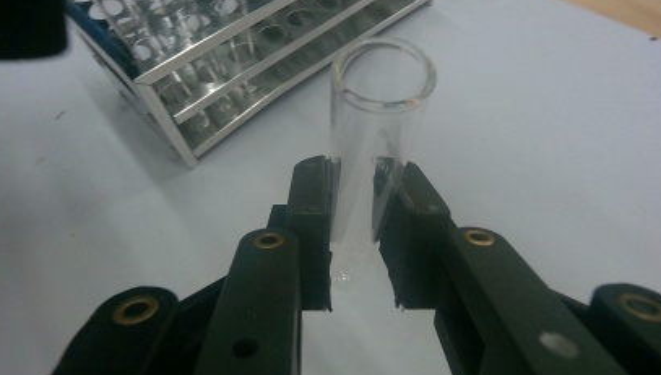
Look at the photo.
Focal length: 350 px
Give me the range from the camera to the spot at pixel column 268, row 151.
23 centimetres.
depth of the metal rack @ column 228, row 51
20 centimetres.
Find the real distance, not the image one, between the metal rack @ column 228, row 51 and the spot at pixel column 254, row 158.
6 centimetres.
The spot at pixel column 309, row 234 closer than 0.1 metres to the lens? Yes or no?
Yes.
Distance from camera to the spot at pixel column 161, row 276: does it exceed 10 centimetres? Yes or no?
Yes.
